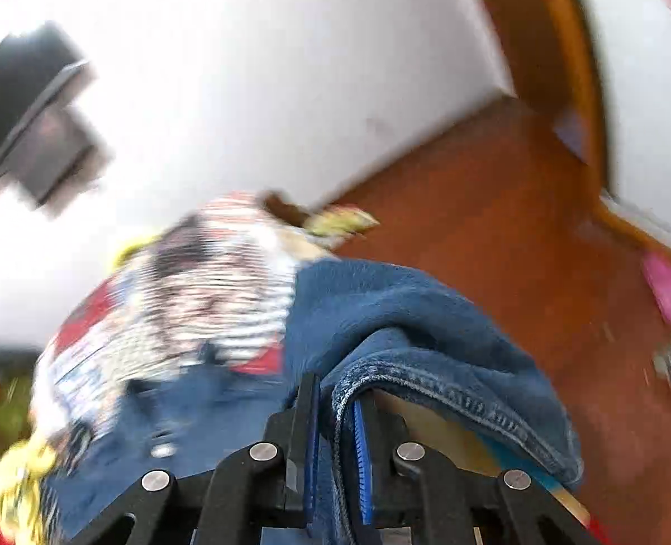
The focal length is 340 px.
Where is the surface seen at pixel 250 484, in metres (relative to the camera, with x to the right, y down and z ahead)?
(-0.018, 0.044, 0.061)

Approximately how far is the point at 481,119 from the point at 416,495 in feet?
6.746

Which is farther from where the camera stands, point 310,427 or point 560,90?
point 560,90

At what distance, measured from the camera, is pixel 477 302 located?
3.141 ft

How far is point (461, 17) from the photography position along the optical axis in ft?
4.484

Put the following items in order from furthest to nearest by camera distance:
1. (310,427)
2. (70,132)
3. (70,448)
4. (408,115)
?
(408,115) > (70,132) > (70,448) > (310,427)

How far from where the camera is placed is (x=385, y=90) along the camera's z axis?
1.481 metres

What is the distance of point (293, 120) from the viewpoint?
1.410m

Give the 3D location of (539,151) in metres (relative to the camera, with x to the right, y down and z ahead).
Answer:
(0.907, -0.558, 1.278)

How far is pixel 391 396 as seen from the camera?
0.317ft

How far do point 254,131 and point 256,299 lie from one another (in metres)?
1.078

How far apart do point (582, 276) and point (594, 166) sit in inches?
12.62

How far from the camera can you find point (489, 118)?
5.485 feet

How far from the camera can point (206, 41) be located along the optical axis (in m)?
1.096

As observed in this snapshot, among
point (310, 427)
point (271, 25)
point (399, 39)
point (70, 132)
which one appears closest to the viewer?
point (310, 427)

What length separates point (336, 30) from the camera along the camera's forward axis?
49.31 inches

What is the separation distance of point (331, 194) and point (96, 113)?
3.798 ft

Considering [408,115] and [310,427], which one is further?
[408,115]

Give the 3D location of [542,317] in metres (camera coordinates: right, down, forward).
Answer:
(0.561, 0.112, 0.811)

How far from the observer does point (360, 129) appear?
5.060ft

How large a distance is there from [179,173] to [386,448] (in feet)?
4.914

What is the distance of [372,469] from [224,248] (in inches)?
27.27

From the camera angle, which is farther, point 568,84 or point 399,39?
point 399,39
